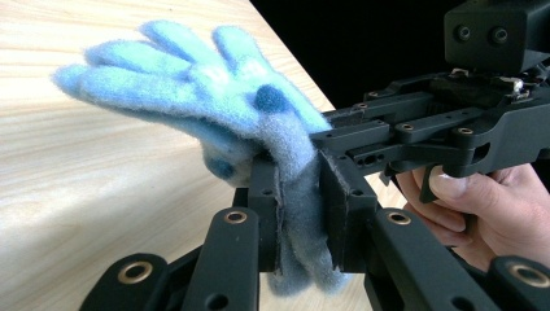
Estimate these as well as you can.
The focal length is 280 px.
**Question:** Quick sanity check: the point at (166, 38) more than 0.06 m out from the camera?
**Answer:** Yes.

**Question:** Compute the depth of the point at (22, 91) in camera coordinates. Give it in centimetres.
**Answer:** 18.2

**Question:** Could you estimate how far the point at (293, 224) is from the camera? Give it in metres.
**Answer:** 0.090

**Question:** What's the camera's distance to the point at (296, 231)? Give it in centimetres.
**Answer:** 9.0

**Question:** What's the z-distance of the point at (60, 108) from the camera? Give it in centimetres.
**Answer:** 19.2

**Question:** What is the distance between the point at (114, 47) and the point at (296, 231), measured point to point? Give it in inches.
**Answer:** 3.4

